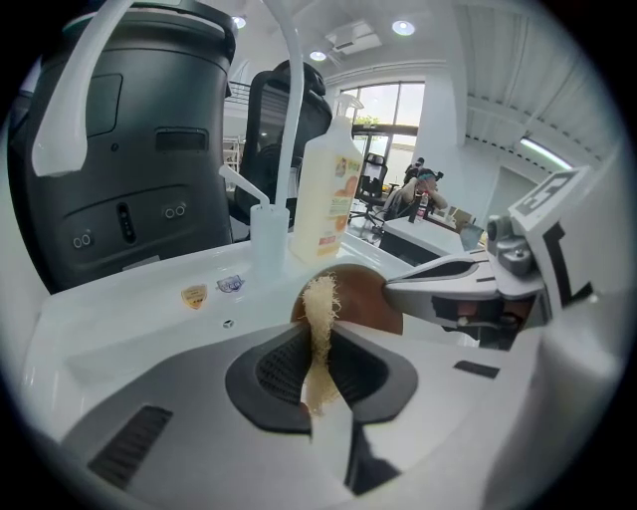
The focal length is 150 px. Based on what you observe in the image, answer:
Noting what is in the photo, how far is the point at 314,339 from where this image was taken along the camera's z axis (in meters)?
0.095

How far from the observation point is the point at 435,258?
55.2 centimetres

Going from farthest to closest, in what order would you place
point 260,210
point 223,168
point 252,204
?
point 252,204 > point 260,210 > point 223,168

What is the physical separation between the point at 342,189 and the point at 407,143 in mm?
5286

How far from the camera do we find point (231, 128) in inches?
125.42

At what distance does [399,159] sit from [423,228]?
452.7 centimetres

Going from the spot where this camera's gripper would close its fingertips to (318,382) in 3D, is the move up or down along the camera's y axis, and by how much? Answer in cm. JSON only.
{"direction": "down", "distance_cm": 5.3}

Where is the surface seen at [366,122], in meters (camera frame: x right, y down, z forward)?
(1.756, -4.494, 4.151)

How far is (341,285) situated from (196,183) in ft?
1.301

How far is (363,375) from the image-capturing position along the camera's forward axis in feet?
0.216

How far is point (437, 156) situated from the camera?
292.5 centimetres

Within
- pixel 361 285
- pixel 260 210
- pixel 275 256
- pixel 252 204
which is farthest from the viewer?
pixel 252 204

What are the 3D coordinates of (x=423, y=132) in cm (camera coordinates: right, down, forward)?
(290.6, -319.7, 292.8)

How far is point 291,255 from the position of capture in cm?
30.5

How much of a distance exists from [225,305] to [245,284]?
1.80 inches

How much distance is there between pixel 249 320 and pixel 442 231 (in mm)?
1164

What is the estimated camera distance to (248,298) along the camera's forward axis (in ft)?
0.671

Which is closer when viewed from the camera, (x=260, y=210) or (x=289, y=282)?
(x=260, y=210)

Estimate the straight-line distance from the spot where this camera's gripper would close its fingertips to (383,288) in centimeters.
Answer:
7.1

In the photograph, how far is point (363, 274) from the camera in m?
0.149

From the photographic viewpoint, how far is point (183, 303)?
0.161 m

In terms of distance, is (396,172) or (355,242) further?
(396,172)

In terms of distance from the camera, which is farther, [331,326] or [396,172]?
[396,172]

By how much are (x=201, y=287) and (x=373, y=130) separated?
607.5cm

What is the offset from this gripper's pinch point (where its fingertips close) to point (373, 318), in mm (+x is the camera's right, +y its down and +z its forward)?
(55, 22, 42)

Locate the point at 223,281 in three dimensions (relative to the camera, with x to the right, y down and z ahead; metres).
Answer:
(-0.146, 0.049, 0.212)

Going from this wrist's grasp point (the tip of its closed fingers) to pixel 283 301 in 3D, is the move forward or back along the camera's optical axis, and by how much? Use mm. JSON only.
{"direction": "forward", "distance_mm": 140}
